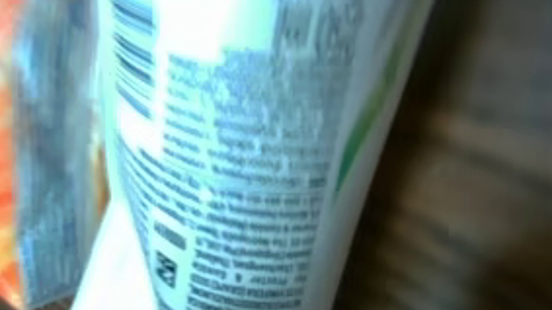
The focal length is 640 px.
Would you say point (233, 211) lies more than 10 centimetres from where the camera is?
No

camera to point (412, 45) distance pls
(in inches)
3.4 inches

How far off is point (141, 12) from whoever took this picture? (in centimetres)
8.0 centimetres

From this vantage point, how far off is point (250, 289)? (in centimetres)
8.9 centimetres

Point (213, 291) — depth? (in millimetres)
89 millimetres

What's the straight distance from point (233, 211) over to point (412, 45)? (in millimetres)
31 millimetres

